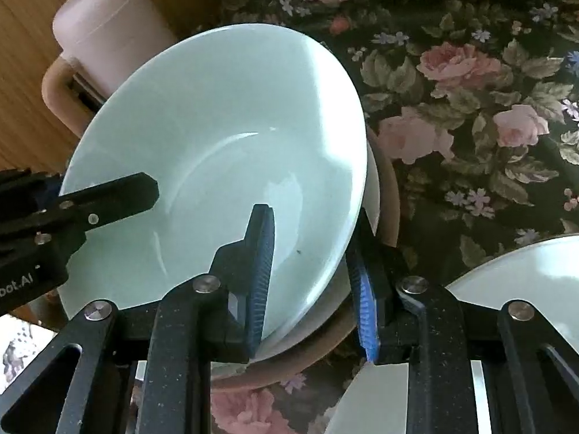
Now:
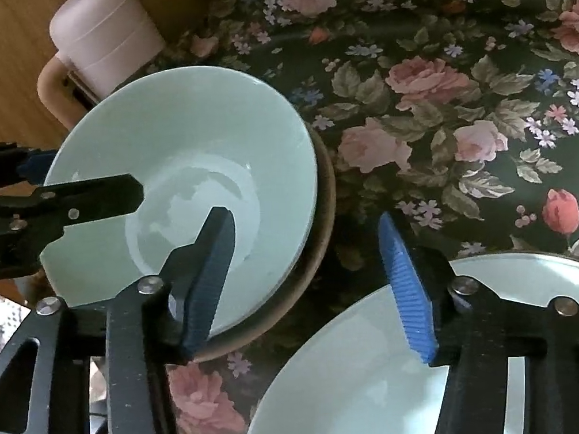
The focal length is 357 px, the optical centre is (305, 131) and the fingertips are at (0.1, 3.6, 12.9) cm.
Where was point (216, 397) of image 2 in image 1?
[268, 416]
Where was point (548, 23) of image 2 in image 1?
[572, 5]
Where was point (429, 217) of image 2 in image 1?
[480, 206]
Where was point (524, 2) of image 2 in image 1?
out of view
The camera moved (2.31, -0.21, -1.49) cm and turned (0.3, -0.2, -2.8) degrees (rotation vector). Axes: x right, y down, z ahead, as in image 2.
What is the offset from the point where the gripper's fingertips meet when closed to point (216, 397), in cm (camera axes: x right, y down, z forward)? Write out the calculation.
Same point in image 1: (268, 416)
Lens distortion: too large to triangulate
Depth ≈ 15.0 cm
Right of the camera ≈ -4.8 cm
Down from the camera ≈ 14.5 cm
From the fingertips = (right, down, depth) − fingertips = (-4.8, 14.5, 15.0) − (0.1, 3.6, 12.9) = (-4.9, 10.9, 2.1) cm
Between the fingers? no
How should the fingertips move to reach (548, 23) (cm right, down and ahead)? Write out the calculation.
Same point in image 1: (572, 5)
Lens distortion: too large to triangulate
Depth ≈ 22.3 cm
Right of the camera ≈ 19.2 cm
Down from the camera ≈ -8.5 cm
From the fingertips = (right, down, depth) − fingertips = (19.2, -8.5, 22.3) − (0.1, 3.6, 12.9) = (19.1, -12.1, 9.4) cm
Between the fingers? no
